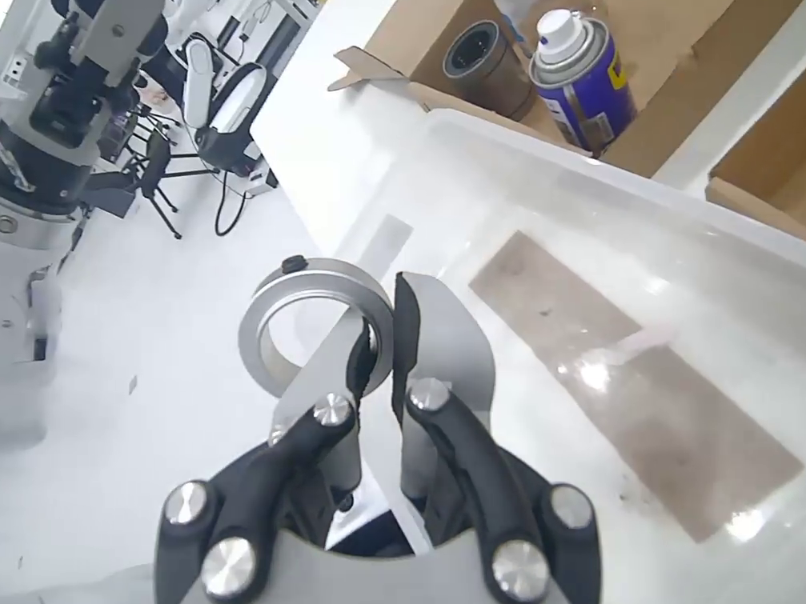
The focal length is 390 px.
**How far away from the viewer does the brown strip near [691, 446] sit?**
Depth: 19.3 centimeters.

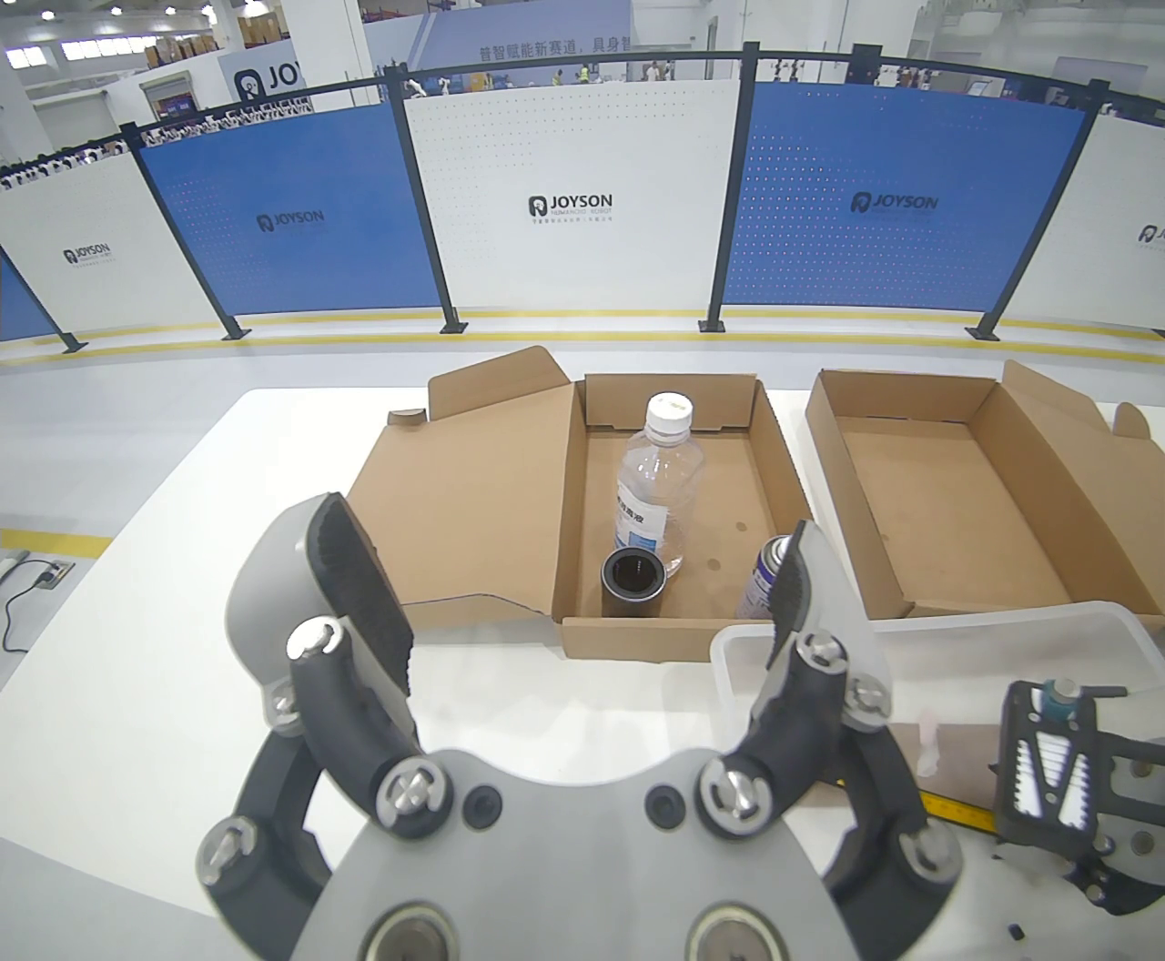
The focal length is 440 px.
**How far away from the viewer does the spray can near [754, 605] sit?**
Depth: 34.1 centimeters.

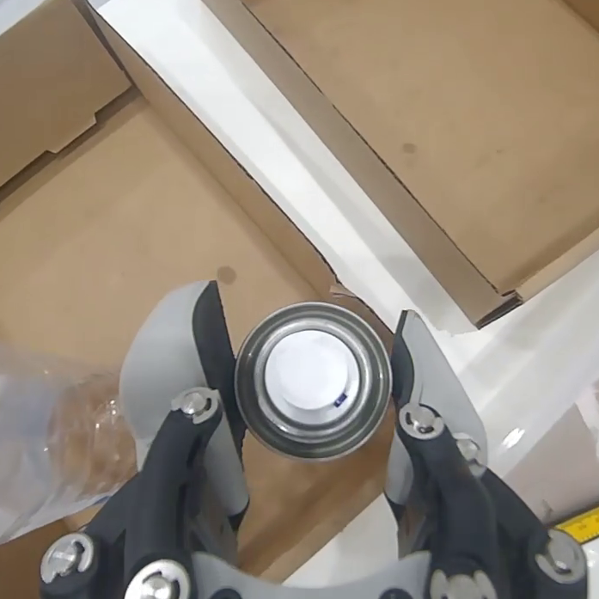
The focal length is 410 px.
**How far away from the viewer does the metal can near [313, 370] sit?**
Depth: 11.5 centimeters.

